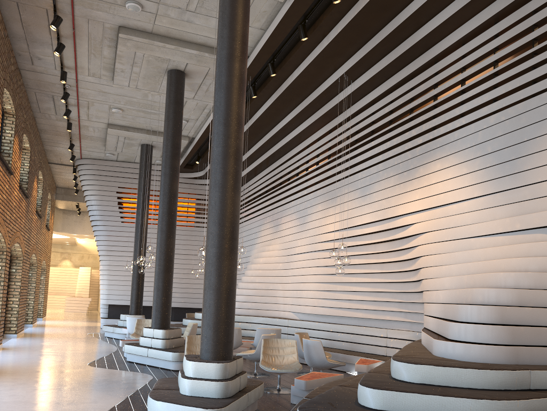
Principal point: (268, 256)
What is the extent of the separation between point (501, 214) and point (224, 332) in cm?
374

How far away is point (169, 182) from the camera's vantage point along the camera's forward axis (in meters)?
9.51

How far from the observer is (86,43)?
911 cm

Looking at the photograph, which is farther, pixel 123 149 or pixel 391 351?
pixel 123 149

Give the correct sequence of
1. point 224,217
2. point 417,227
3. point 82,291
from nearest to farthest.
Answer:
1. point 224,217
2. point 417,227
3. point 82,291

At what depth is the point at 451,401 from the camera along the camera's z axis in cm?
361

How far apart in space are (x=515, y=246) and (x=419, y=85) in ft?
12.1

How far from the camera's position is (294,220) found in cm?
1202

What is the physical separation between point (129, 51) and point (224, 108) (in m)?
4.82

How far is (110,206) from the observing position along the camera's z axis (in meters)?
17.3

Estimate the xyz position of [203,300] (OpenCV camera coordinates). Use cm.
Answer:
(-73, 49, 531)

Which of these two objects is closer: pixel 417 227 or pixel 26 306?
pixel 417 227

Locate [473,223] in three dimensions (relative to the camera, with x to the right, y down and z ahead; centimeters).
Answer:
(276, -45, 635)

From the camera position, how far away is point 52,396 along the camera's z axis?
6.18 meters

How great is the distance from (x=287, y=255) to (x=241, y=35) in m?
7.37

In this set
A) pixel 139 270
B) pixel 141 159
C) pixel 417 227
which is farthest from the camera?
pixel 141 159

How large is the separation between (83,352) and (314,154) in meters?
7.06

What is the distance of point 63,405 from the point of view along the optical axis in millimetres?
5750

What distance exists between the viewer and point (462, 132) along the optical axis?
6.65m

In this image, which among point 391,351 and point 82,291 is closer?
point 391,351

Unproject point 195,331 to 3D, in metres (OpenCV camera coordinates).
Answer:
(-1.63, 1.69, 10.63)

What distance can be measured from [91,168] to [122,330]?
265 inches

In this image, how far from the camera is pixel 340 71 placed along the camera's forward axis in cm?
879
